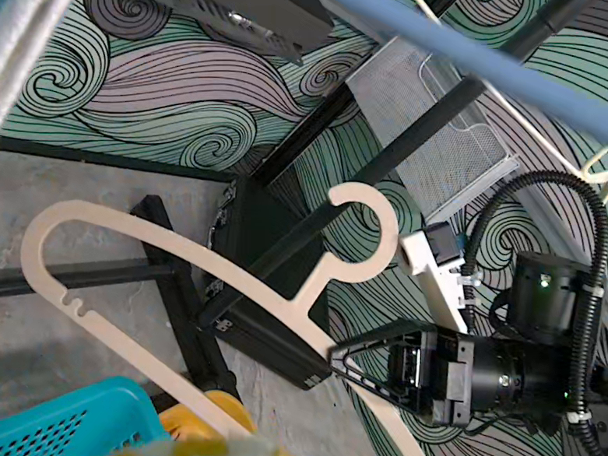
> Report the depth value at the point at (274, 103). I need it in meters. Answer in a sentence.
Seen from the camera, the point at (274, 103) lies at a depth of 0.942 m.
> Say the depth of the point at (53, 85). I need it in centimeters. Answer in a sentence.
The point at (53, 85) appears at a camera distance of 67.9 cm.
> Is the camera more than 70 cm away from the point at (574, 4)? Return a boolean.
false
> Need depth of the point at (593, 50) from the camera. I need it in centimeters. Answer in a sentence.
The point at (593, 50) lies at roughly 75.0 cm from the camera.
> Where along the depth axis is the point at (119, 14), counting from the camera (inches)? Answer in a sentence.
Measured from the camera, the point at (119, 14) is 25.3 in away.
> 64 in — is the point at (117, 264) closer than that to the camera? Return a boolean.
true
